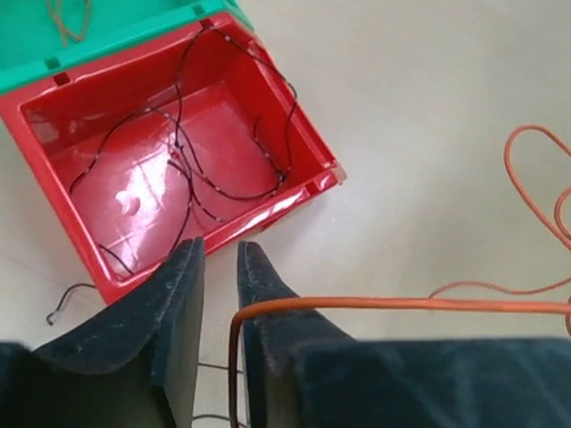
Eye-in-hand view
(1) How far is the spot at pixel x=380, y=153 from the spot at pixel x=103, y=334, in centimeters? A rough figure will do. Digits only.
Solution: 35
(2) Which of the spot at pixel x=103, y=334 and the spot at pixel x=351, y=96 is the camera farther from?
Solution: spot at pixel x=351, y=96
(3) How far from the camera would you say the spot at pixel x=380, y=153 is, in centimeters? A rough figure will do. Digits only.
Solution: 41
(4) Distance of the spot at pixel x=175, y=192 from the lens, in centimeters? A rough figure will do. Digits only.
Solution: 34
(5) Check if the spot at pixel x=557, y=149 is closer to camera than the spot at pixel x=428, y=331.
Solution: No.
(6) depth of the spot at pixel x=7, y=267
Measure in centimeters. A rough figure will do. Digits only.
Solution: 29
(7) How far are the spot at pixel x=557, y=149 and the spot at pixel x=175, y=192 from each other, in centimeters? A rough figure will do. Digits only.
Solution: 35
